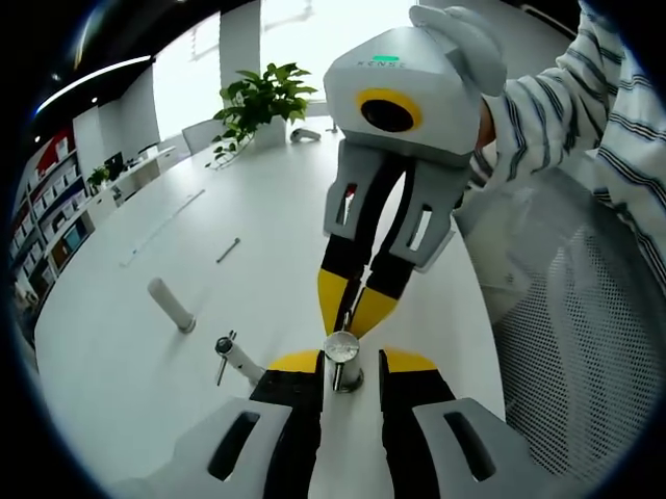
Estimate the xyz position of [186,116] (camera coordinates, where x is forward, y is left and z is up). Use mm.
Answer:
(2255, 2578, 2195)

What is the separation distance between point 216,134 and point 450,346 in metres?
1.89

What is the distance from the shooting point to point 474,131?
7.1cm

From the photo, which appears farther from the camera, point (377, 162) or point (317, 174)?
point (317, 174)

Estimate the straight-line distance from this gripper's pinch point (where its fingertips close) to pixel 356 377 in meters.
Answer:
0.04

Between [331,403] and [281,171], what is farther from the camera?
[281,171]

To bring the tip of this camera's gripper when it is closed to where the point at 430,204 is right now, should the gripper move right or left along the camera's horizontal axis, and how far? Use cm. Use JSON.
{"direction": "right", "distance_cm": 4.1}

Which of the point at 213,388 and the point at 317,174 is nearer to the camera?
the point at 213,388

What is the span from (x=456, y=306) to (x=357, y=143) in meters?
0.18

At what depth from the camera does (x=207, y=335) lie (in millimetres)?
178

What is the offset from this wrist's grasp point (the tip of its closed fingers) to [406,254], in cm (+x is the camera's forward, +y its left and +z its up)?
(0.2, -2.8, 5.9)

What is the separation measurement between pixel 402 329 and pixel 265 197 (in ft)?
1.14

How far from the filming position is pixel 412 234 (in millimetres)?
119

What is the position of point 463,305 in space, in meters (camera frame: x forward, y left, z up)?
(0.204, -0.120, -0.053)

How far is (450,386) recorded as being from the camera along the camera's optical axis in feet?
0.47

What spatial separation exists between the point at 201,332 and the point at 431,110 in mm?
254

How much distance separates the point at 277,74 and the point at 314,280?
82.5cm

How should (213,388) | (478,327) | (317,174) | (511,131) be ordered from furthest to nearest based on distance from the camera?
(317,174) → (478,327) → (213,388) → (511,131)

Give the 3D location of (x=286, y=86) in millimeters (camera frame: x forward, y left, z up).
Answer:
(620, 232, 627)

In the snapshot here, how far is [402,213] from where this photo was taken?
0.399 ft

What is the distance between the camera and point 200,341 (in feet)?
0.56

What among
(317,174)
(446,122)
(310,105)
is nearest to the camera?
(446,122)

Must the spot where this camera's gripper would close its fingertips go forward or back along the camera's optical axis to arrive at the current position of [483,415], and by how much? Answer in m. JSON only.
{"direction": "back", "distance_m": 0.071}

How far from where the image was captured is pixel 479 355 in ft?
0.52

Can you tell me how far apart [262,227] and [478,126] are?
0.31 meters

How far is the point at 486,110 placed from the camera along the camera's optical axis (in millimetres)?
103

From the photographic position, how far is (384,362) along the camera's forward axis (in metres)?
0.10
